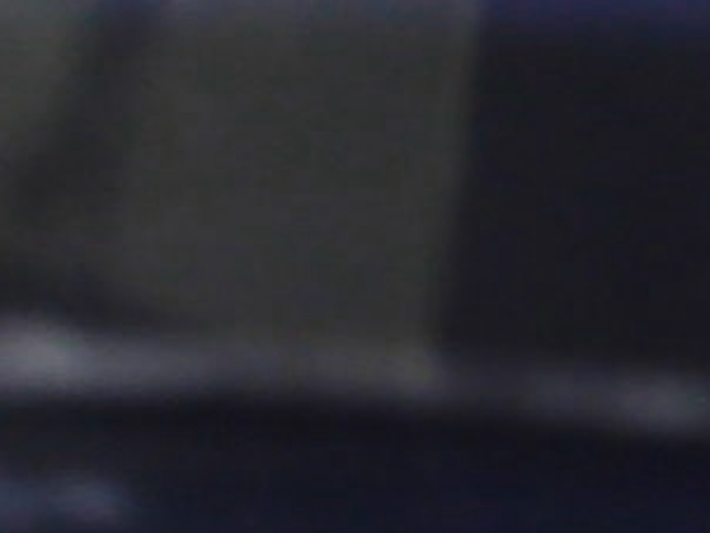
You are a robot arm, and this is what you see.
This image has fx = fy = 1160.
the spot at <654, 491> camera distance:
4.2 centimeters.
the spot at <654, 491> ↔ the spot at <424, 402> distance:
1.1 centimeters.
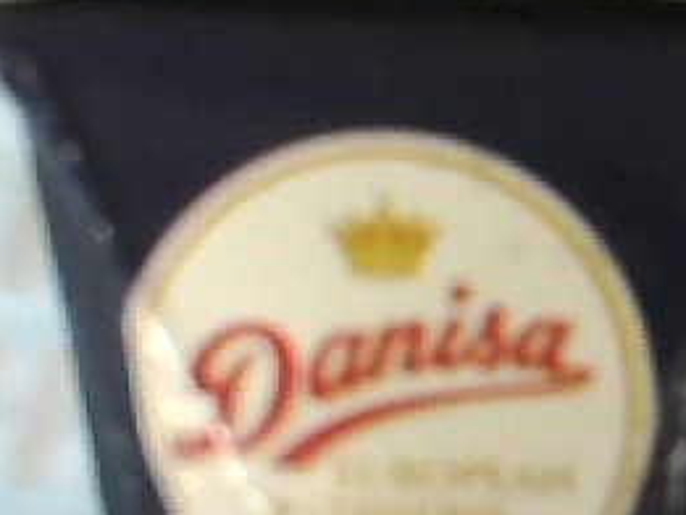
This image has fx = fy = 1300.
the spot at <647, 22> camera distance:
6.0 centimeters.
the spot at <348, 240> ↔ the spot at <456, 455> distance:
1.2 centimeters.
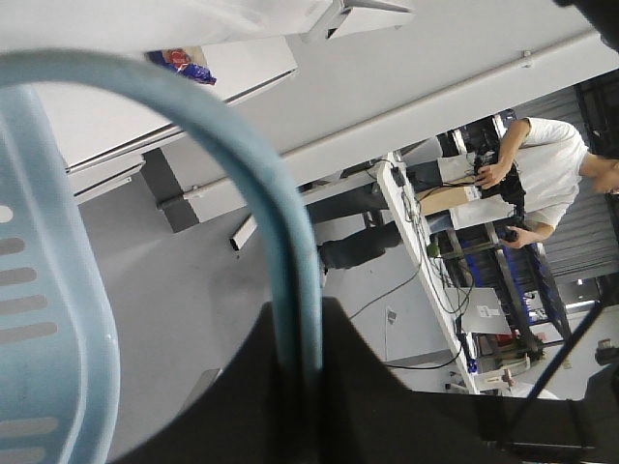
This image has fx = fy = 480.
the spot at <79, 331> camera distance:
24.9 centimeters.
the spot at <79, 331> ↔ the spot at <67, 220> distance:
5.8 centimeters.
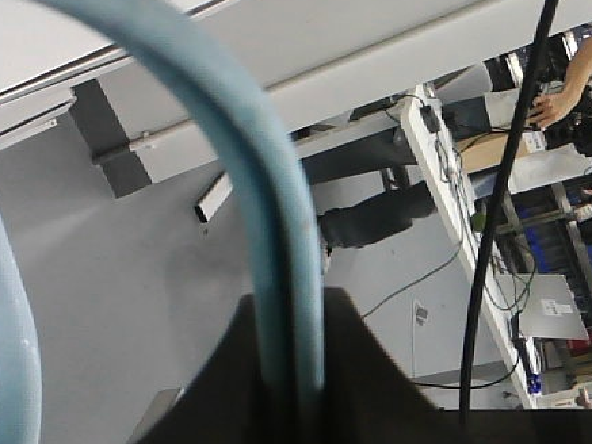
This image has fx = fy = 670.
the spot at <54, 203> camera distance:
148.3 centimeters.
the spot at <389, 371> ↔ the spot at <165, 80> distance:
4.7 centimeters.
